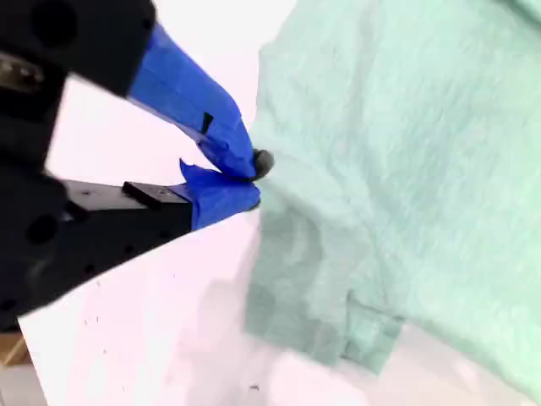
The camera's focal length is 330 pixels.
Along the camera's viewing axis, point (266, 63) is 0.201 m out.
